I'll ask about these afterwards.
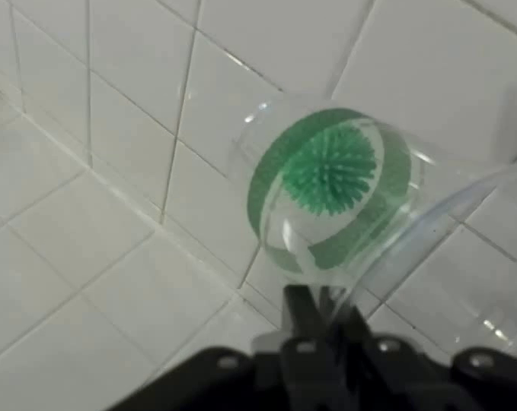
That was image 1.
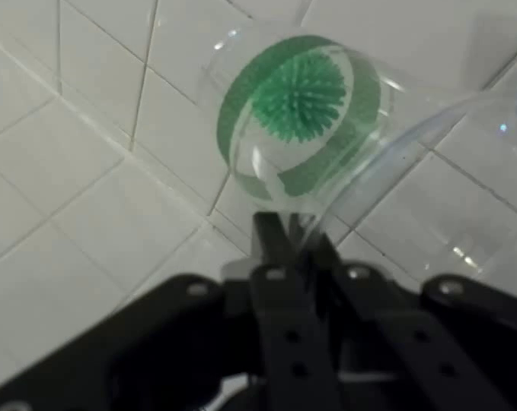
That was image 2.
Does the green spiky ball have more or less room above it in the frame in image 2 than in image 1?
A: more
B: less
B: less
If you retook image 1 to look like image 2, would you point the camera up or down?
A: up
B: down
B: down
